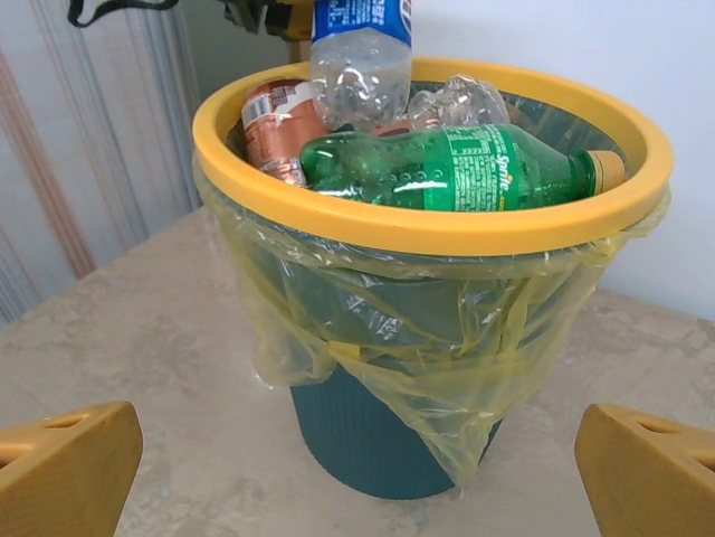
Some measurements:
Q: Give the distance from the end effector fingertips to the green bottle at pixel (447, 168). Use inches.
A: 5.4 in
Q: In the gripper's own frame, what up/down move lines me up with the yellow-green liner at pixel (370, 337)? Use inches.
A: 2.2 in down
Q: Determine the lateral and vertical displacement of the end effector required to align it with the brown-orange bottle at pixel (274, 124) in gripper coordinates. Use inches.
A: 2.1 in to the left and 1.1 in up
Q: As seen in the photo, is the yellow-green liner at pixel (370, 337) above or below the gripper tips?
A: above
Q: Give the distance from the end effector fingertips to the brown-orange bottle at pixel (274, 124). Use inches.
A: 8.7 in
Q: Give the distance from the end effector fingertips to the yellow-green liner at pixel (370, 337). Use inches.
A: 4.8 in
